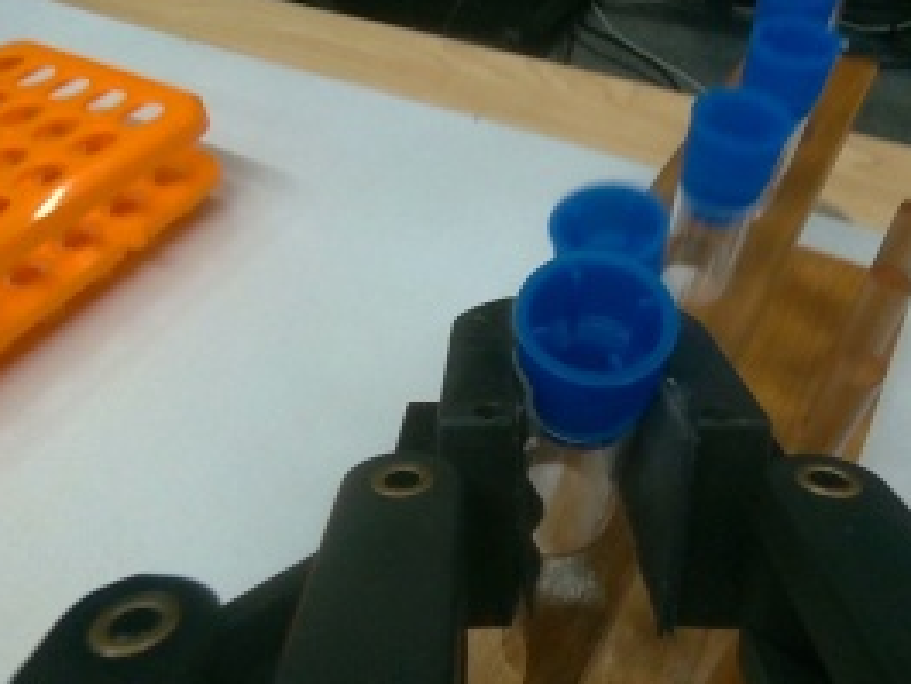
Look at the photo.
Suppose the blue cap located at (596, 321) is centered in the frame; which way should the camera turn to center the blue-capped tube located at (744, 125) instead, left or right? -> right
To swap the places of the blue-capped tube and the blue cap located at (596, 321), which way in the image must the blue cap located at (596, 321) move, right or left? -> right
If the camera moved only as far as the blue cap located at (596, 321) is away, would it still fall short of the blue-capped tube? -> yes
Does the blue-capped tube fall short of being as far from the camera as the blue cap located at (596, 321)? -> no
